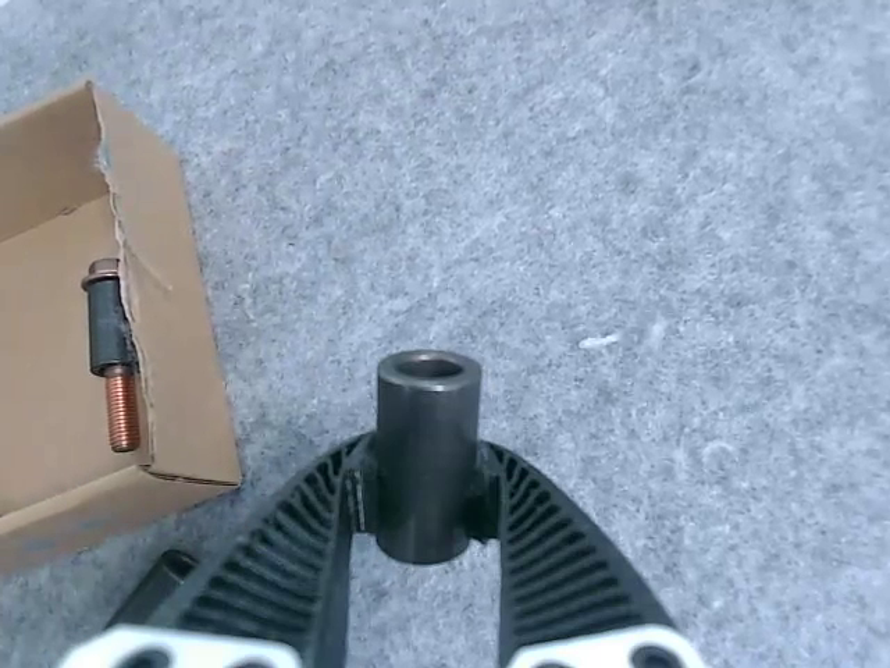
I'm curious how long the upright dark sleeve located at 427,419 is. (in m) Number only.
0.041
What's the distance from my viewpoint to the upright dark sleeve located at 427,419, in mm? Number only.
115
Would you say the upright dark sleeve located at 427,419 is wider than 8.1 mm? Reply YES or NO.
YES
